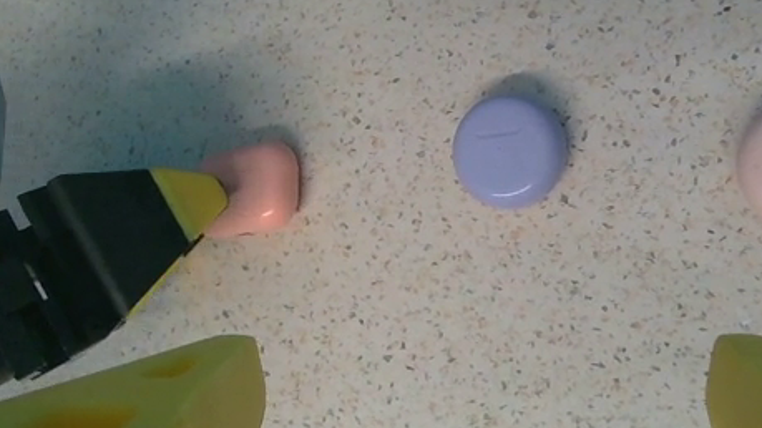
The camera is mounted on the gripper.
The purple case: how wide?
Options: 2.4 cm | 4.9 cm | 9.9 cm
4.9 cm
